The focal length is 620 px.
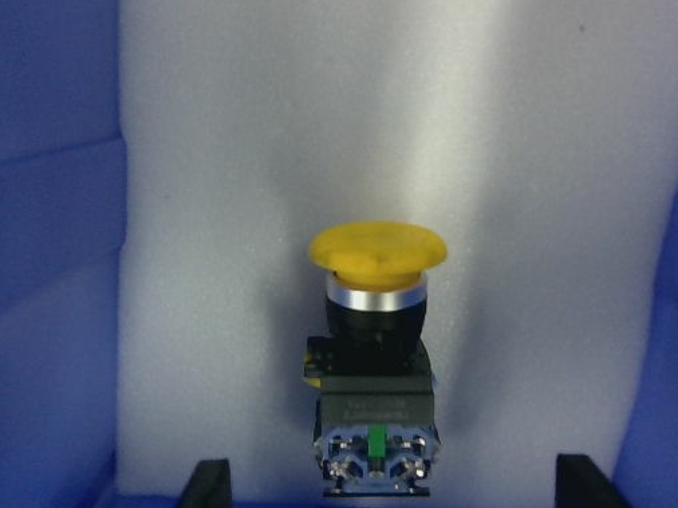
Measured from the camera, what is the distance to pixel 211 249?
8.44 inches

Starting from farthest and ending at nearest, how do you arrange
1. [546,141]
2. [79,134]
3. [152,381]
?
1. [152,381]
2. [546,141]
3. [79,134]

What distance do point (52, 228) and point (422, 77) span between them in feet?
0.391

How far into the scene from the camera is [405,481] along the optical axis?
19.5cm

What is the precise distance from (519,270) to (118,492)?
0.553 feet

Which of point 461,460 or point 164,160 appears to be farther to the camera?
point 461,460

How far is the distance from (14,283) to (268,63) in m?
0.101

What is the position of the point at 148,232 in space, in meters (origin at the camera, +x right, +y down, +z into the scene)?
(-0.065, -0.007, 0.212)

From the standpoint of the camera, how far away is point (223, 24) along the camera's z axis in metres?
0.196

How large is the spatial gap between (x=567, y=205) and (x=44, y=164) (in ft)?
0.526

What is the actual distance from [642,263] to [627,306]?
0.016 meters

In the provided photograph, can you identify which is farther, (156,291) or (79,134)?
(156,291)

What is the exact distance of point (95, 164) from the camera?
0.184m

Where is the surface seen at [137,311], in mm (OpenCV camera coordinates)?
(-71, 20, 219)

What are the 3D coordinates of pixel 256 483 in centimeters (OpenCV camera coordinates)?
(-3.1, 8.6, 23.5)

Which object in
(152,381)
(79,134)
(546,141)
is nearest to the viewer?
(79,134)

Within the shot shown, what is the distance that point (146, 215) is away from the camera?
0.211 metres

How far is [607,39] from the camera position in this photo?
7.74 inches

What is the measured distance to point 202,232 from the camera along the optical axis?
21.3cm

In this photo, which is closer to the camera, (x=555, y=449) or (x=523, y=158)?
(x=523, y=158)

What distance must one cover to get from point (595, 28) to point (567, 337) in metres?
0.104

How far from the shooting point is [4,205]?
0.142 m

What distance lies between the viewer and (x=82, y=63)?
173 millimetres
